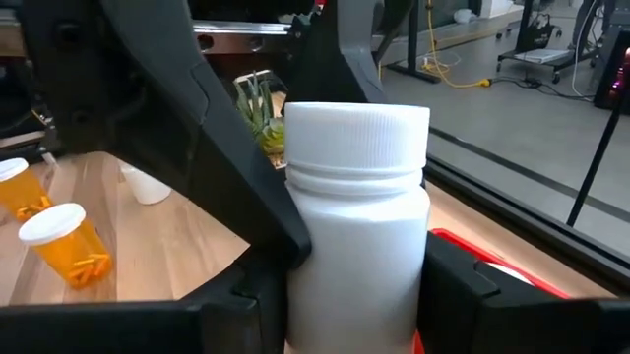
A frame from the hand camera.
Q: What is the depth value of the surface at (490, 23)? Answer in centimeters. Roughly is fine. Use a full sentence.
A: The range from the camera to the surface at (490, 23) is 409 cm.
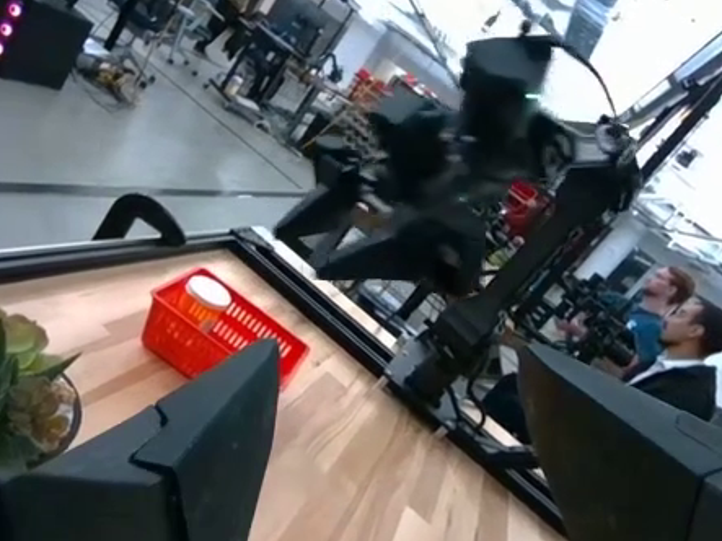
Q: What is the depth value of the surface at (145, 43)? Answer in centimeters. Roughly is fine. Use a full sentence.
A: The range from the camera to the surface at (145, 43) is 420 cm.
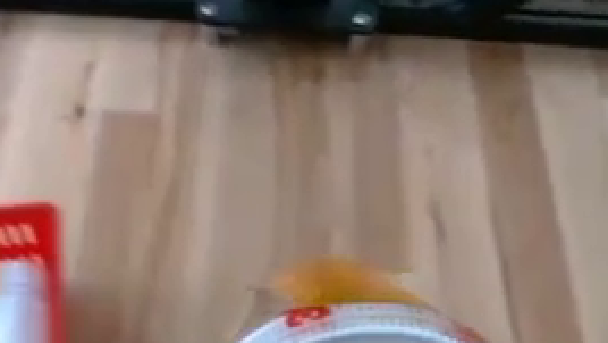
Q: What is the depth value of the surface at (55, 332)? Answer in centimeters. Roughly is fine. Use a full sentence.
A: The range from the camera to the surface at (55, 332) is 35 cm.
